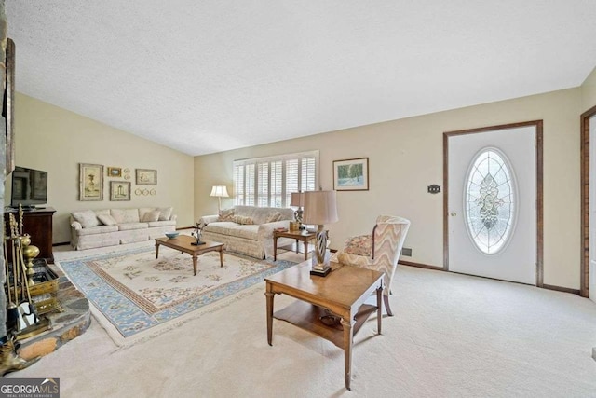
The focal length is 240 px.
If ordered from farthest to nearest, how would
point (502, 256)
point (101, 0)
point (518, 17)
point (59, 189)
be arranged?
point (59, 189) → point (502, 256) → point (101, 0) → point (518, 17)

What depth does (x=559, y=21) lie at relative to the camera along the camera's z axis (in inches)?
80.8

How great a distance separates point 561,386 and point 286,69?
3.77m

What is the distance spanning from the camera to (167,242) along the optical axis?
157 inches

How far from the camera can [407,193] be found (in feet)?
13.1

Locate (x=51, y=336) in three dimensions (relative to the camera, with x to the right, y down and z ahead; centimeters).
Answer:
(-193, 107, 186)

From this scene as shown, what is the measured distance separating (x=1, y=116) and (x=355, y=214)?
4.44 meters

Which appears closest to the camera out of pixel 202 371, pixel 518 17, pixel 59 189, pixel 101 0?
pixel 202 371

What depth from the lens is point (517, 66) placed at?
8.51 ft

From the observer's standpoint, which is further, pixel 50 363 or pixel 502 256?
pixel 502 256

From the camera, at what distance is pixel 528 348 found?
6.18 ft

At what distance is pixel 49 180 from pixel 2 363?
5.45 meters

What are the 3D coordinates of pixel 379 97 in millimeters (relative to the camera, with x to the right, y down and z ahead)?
(1190, -1482, 3465)

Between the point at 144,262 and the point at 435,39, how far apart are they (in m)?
5.08

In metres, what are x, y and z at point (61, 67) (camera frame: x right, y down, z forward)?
(-3.79, -2.11, 3.81)

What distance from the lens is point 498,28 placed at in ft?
7.01

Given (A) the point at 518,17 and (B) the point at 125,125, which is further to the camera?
(B) the point at 125,125

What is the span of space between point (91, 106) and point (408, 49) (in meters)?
6.33

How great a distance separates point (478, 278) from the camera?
3.39 meters

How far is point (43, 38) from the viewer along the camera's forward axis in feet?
10.3

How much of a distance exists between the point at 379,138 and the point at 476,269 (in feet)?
8.35

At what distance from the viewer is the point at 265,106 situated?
13.7ft

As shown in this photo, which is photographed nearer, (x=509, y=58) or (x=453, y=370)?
(x=453, y=370)
